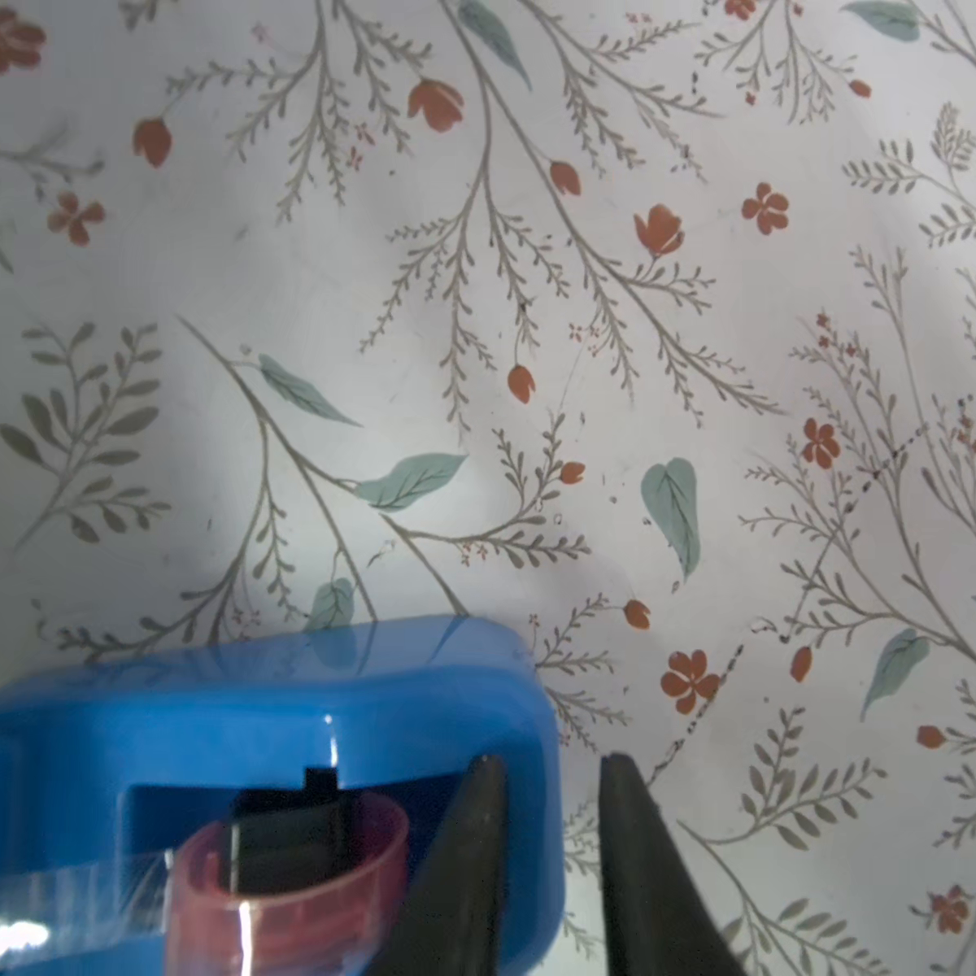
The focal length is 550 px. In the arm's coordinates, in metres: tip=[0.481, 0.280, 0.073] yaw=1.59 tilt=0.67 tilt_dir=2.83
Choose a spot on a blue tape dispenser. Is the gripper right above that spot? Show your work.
Blue tape dispenser: pixel (203, 761)
Going straight down, the gripper lands at: (555, 785)
Gap right in the picture ≈ -0.060 m
Gap up in the picture ≈ 0.005 m
Picture right, in the arm's axes = (cos(yaw), sin(yaw)) = (cos(1.59), sin(1.59)) = (-0.019, 1.000)
Picture up, in the arm's axes = (-sin(yaw), cos(yaw)) = (-1.000, -0.019)
Move = gap right × picture right + gap up × picture up = -0.060 × (-0.019, 1.000) + 0.005 × (-1.000, -0.019) = (-0.004, -0.060) m
New position = tip + move = (0.481, 0.280) + (-0.004, -0.060) = (0.477, 0.220) m
Distance to move = √((-0.004)² + (-0.060)²) = 0.060 m
Lined up (within 0.02 m)? 0.060 ≥ 0.02, so no
